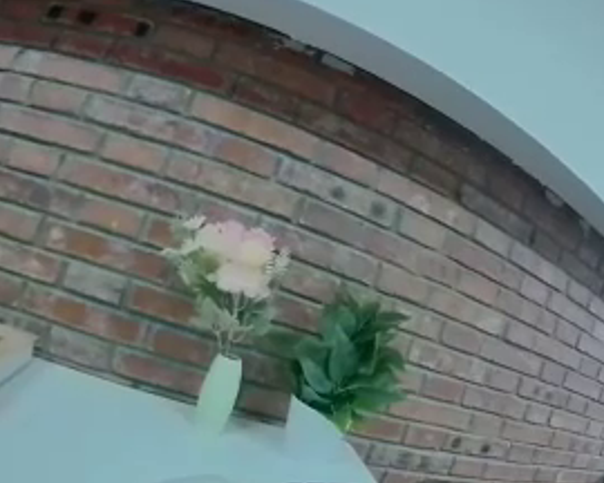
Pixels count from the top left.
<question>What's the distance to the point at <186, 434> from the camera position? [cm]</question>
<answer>42.3</answer>
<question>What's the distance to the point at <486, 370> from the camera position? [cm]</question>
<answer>68.2</answer>
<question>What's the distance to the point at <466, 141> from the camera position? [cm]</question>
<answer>70.4</answer>
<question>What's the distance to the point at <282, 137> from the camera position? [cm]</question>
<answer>61.7</answer>
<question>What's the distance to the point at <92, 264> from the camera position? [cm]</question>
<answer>52.6</answer>
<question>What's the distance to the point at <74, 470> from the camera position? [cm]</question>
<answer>25.8</answer>
